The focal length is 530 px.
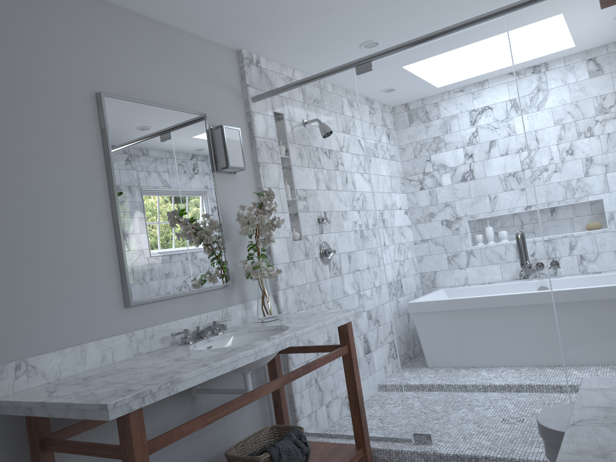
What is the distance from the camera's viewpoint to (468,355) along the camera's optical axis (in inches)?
220

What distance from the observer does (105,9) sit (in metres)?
2.54

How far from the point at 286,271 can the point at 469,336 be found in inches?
83.2

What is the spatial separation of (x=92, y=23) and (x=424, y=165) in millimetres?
5542

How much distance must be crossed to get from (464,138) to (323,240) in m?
2.51

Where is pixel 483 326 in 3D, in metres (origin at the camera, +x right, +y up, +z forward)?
(1.82, -0.99, 5.53)

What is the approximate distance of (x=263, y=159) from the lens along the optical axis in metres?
6.91

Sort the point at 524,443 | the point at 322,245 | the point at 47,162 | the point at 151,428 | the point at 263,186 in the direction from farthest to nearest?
1. the point at 322,245
2. the point at 524,443
3. the point at 263,186
4. the point at 151,428
5. the point at 47,162

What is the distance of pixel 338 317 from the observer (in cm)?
269

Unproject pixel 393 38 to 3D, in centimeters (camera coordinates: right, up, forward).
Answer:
(57, 129, 357)

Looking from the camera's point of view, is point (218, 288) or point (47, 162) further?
point (218, 288)

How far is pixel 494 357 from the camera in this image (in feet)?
17.8

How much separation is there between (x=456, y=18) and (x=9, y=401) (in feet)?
10.4

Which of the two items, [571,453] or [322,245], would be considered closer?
[571,453]

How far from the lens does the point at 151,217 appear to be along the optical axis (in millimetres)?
2554

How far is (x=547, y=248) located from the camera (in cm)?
614

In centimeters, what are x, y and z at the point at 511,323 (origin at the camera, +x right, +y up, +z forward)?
(205, -93, 540)

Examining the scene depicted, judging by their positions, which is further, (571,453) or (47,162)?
(47,162)

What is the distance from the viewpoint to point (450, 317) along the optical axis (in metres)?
5.76

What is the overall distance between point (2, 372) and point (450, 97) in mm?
6871

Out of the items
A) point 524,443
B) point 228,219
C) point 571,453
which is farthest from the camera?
point 524,443

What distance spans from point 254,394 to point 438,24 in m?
2.61

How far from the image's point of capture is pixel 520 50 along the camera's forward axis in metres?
7.10
